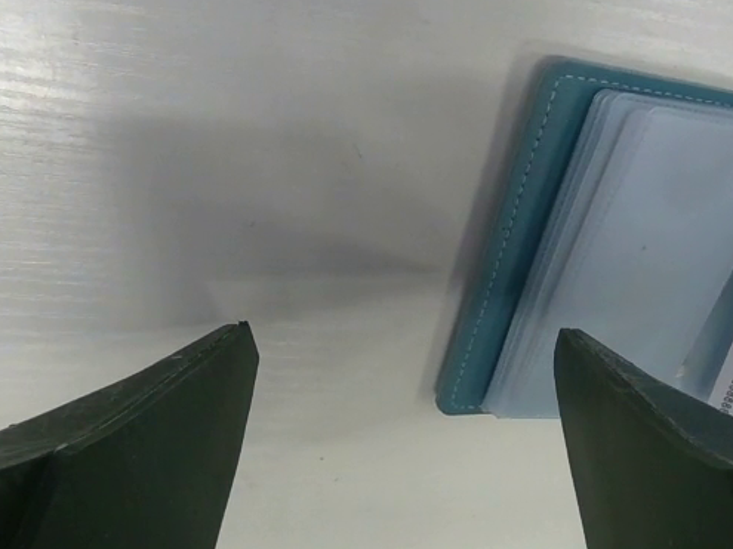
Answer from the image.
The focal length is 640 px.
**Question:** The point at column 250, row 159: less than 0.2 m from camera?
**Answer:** Yes.

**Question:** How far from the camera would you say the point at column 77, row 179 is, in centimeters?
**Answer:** 13.8 cm.

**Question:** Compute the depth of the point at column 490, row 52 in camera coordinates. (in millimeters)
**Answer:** 136 mm.

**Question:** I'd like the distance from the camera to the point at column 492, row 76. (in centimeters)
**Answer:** 13.9 cm.

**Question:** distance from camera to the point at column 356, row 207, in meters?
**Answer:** 0.152 m.

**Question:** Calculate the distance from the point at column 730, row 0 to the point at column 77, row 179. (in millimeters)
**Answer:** 149 mm.

